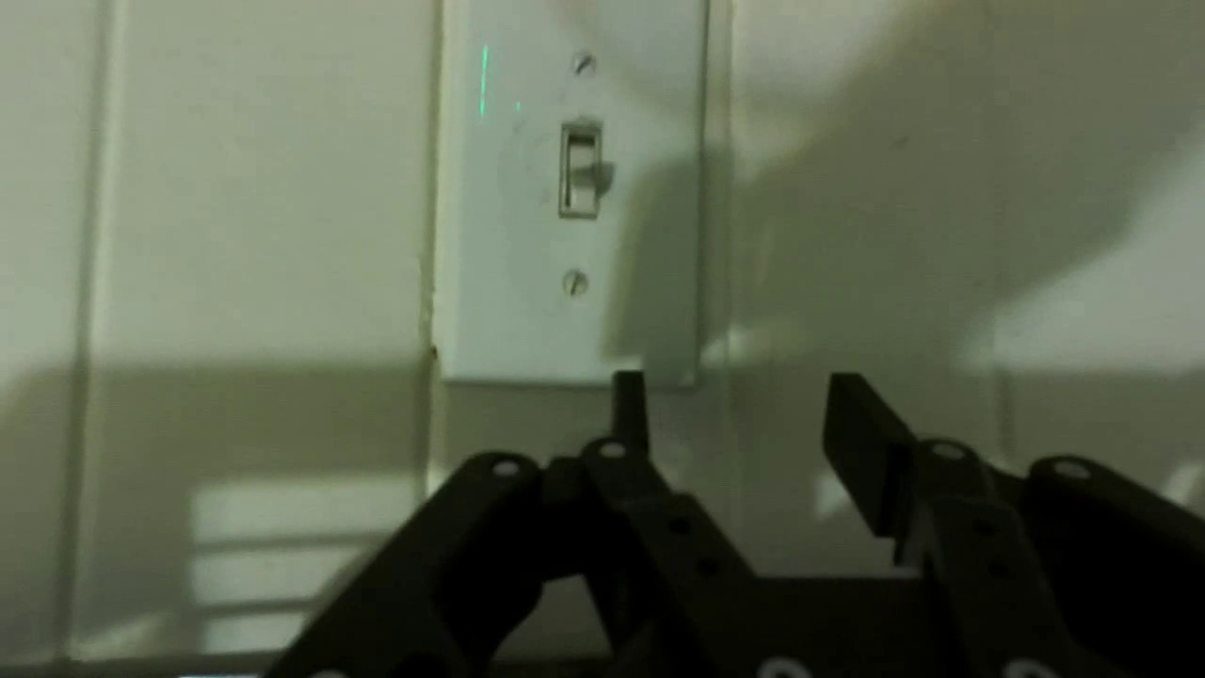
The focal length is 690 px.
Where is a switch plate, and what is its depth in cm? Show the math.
Position in the image: (554, 62)
Endpoints: (438, 187), (698, 194)
Size in the image = √((698 - 438)² + (194 - 187)²) = 260 px
Real size ≈ 7.2 cm
Distance from the camera = focal length × real size / size in the image = 690 × 7.2 / 260 = 19.1 cm
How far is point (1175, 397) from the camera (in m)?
0.222
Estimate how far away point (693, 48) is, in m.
0.199
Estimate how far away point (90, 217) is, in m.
0.174
